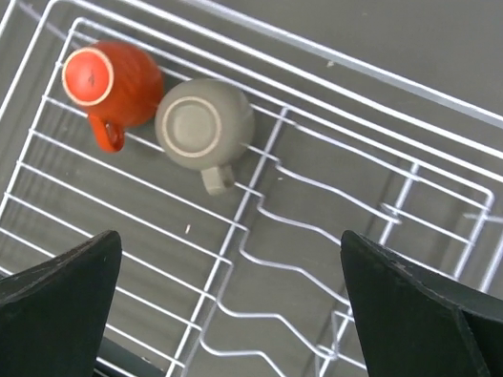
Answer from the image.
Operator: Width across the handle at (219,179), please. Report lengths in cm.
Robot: 1.8 cm
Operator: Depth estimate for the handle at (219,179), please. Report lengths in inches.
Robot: 10.1 in
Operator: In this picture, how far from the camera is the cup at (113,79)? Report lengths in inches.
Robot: 9.6 in
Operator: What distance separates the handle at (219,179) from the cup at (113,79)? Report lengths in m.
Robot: 0.096 m
